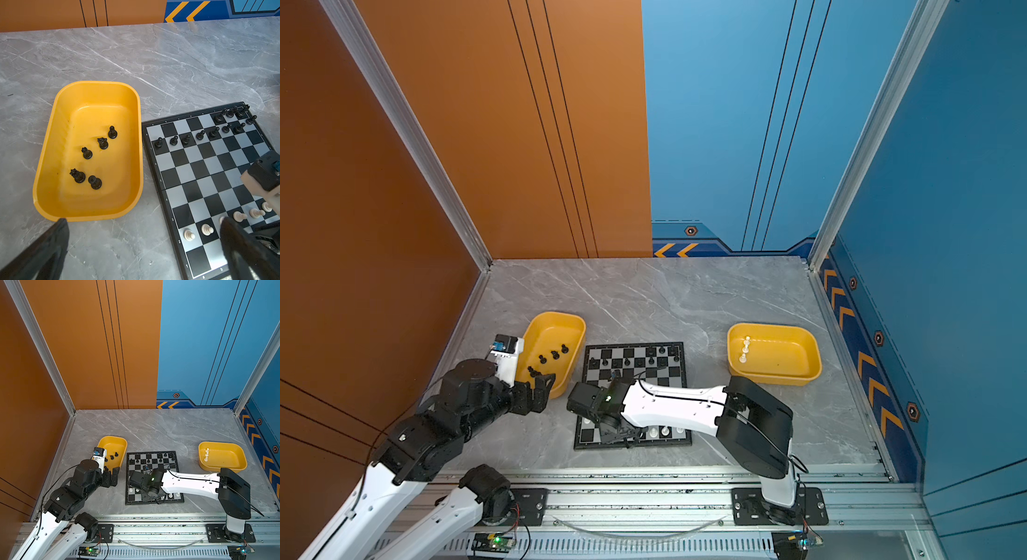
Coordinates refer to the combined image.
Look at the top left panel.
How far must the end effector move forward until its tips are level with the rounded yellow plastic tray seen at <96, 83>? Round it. I'd say 28cm.
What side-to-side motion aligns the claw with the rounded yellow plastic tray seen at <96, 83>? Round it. Just about 10cm to the left.
